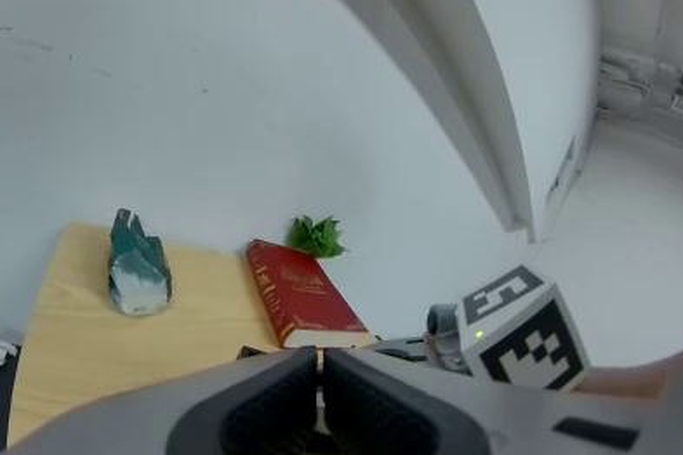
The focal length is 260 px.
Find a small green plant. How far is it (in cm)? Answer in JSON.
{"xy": [317, 238], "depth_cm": 67.1}
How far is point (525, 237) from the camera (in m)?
2.01
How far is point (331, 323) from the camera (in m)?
0.45
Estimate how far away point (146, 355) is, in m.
0.26
